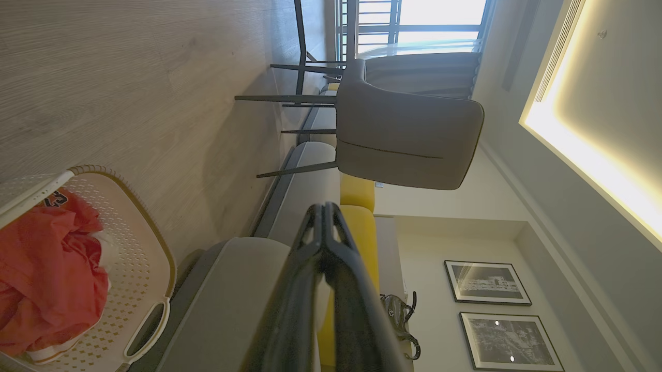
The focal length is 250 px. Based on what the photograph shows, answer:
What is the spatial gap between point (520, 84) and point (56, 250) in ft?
13.11

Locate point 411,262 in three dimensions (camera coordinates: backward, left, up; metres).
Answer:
(-2.686, -0.884, -0.927)

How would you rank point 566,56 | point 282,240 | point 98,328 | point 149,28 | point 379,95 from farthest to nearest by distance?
point 566,56 → point 282,240 → point 379,95 → point 149,28 → point 98,328

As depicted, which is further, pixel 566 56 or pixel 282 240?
pixel 566 56

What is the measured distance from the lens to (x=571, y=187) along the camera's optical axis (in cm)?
226.6

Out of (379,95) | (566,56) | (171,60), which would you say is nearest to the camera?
(171,60)

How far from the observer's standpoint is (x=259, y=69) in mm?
1248

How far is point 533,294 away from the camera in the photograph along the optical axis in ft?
7.71

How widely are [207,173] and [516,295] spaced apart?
2933 mm

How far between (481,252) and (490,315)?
0.73m

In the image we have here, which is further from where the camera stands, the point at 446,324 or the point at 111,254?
the point at 446,324

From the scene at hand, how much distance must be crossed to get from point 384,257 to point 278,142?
151.3 cm

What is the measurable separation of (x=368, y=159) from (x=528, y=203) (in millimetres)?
2670

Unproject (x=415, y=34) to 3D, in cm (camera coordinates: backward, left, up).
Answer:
(-371.4, -127.5, 212.6)

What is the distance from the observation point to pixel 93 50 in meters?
0.46

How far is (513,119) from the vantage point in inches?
121.90

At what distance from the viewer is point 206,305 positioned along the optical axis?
1.923 ft

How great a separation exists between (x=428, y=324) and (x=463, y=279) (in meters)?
0.67

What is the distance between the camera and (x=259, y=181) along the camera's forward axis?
128.2 cm

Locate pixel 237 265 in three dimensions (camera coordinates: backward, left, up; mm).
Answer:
(-681, 252, -242)

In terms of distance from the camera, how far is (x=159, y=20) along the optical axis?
24.31 inches

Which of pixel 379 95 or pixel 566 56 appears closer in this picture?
pixel 379 95

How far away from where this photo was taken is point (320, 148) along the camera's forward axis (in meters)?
1.82
